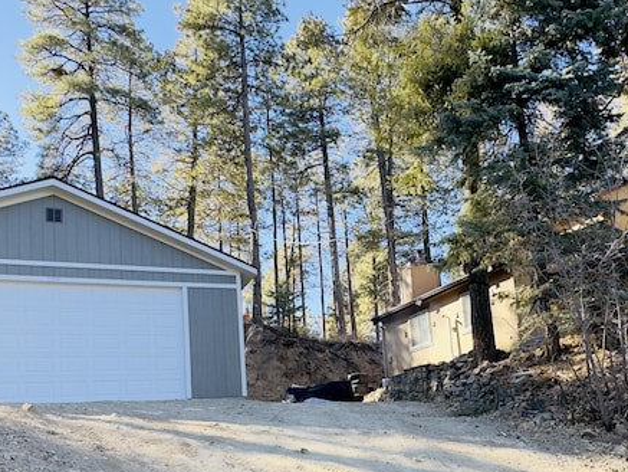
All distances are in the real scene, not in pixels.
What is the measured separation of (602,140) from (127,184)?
16652 millimetres

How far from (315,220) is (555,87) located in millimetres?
20210

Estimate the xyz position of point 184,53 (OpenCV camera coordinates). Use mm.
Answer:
(-4601, -6459, 23229)

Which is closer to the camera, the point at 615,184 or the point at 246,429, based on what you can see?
the point at 246,429

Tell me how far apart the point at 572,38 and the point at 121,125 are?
52.3 ft

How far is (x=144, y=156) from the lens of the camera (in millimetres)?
23411

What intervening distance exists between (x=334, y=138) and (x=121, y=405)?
16.3 meters

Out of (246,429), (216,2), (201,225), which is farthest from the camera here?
(201,225)

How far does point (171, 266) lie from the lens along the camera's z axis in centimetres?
1235

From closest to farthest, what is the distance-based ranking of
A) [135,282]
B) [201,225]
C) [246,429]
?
1. [246,429]
2. [135,282]
3. [201,225]

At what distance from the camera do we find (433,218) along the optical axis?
2264 cm

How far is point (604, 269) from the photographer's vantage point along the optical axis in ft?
31.0

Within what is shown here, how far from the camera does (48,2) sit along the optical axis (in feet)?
67.7

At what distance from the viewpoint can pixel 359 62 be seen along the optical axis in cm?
1460

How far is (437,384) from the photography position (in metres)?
13.0

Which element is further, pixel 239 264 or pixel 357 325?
pixel 357 325

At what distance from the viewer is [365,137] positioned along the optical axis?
79.8ft

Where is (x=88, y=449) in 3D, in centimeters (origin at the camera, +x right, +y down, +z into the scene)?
(-228, 215, 659)

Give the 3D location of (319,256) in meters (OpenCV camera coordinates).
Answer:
(0.27, 1.03, 32.67)

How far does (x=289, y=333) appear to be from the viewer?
2300 cm

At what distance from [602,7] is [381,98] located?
447cm

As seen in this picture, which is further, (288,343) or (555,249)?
(288,343)

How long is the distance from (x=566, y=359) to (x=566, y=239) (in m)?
2.15
